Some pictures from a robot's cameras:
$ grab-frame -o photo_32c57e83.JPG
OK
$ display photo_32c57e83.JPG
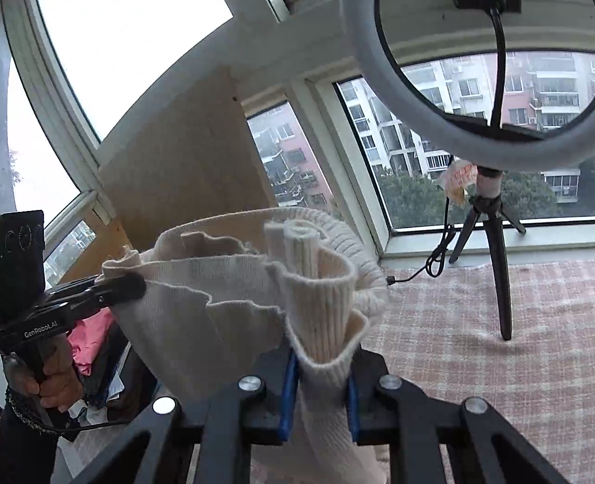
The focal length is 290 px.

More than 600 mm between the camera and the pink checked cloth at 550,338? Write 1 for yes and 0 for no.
0
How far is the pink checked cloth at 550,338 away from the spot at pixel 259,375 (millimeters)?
368
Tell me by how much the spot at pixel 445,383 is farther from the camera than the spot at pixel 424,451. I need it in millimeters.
231
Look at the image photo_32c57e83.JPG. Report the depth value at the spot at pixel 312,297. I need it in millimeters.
94
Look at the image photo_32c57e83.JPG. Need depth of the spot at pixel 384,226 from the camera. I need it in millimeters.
495
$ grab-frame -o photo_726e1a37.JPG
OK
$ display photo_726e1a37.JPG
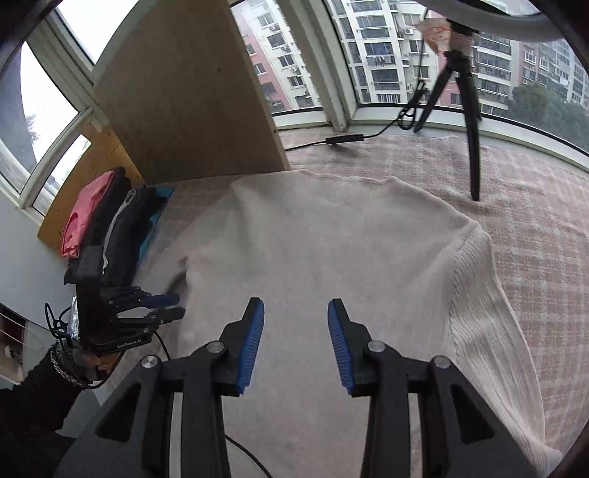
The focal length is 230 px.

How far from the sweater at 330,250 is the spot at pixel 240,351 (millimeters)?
201
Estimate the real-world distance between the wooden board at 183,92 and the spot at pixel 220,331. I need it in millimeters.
397
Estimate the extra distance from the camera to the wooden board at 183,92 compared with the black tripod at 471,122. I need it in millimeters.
137
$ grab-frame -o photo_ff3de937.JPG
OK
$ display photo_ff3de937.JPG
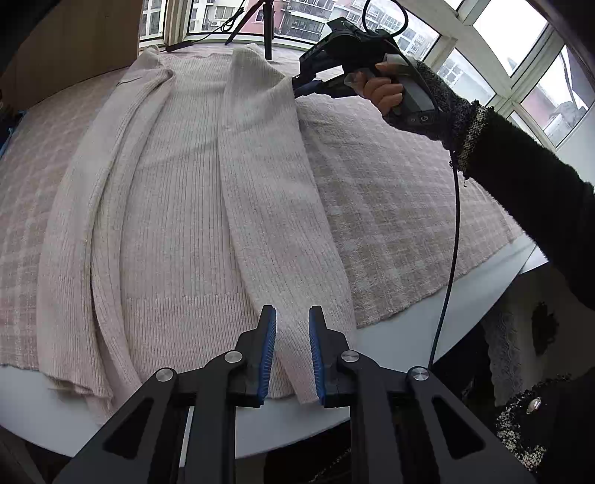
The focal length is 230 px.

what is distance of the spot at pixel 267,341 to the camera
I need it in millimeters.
91
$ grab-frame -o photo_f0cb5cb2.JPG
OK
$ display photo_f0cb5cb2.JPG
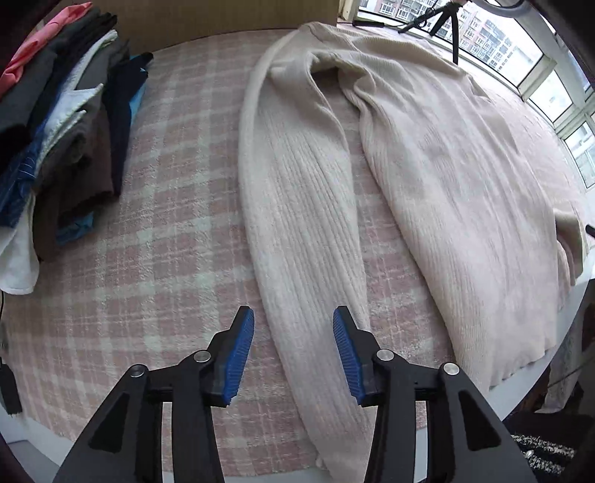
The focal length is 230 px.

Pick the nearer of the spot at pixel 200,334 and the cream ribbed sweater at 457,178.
spot at pixel 200,334
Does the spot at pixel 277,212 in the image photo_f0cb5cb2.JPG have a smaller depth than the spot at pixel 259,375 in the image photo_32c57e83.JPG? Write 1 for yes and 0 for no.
0
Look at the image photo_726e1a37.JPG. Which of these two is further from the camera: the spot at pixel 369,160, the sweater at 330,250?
spot at pixel 369,160
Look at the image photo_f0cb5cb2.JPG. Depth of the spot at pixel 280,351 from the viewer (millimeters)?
121
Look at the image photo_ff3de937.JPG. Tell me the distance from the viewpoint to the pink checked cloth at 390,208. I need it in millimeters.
251
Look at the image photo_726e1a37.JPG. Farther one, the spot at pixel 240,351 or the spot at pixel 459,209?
spot at pixel 459,209
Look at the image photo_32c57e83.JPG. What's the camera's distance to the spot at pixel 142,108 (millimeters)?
423
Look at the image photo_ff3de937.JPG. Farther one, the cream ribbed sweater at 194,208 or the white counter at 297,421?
cream ribbed sweater
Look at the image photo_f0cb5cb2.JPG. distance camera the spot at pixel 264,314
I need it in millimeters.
128
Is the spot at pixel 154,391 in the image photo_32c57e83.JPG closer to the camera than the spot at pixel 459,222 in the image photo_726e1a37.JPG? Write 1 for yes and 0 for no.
0
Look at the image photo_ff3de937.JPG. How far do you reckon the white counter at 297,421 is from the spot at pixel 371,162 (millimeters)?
304
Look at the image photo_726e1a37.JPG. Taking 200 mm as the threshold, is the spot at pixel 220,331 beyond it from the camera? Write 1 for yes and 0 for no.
1
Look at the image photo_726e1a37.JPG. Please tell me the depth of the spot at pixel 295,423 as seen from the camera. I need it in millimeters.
180
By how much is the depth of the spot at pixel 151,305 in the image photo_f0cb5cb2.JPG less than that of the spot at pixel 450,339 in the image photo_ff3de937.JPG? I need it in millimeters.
73
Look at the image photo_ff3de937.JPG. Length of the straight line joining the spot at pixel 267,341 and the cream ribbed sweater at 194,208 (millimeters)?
136
